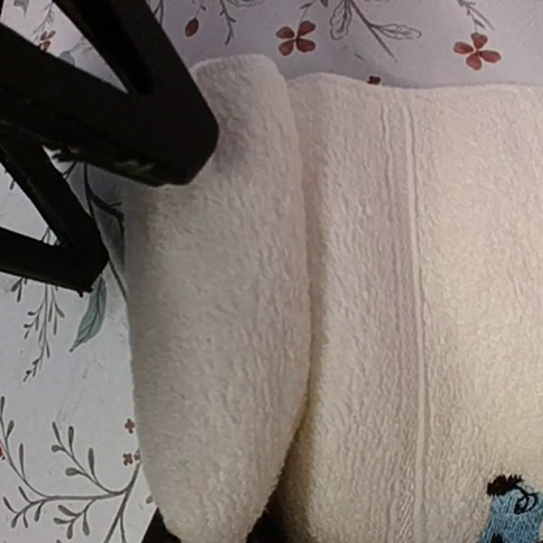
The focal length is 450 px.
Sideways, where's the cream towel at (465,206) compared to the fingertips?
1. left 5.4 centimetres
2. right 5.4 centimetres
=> 2
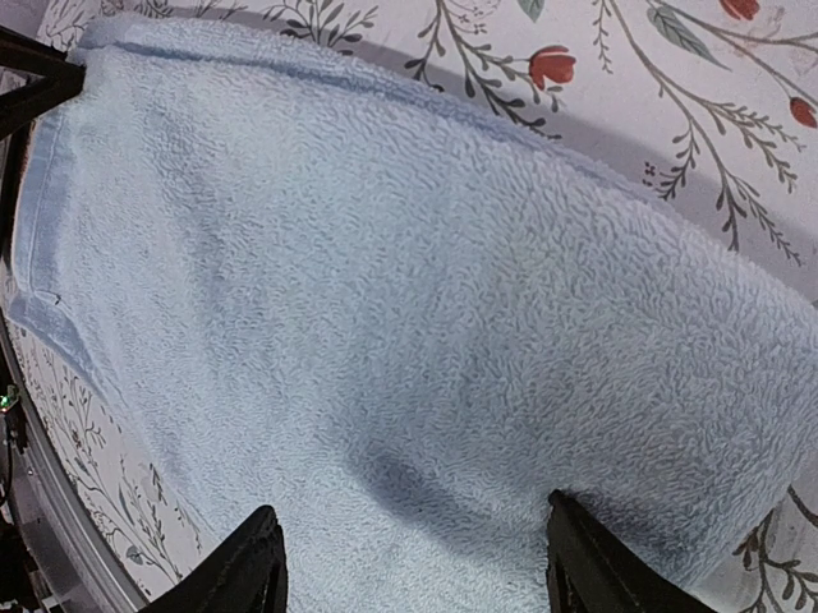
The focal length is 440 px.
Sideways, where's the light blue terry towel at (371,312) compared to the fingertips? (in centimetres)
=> Left 1.1 centimetres
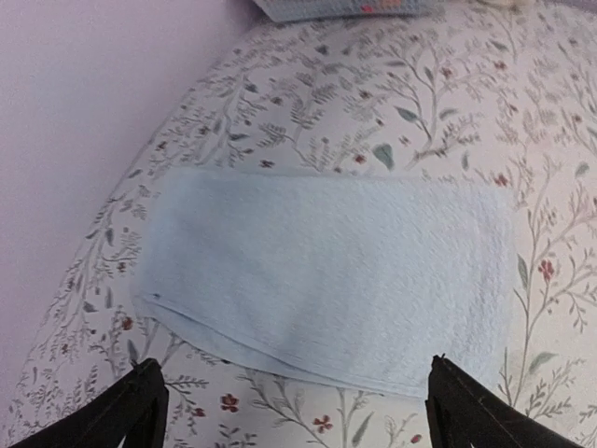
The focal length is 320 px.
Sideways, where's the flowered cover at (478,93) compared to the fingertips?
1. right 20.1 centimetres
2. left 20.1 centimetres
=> 1
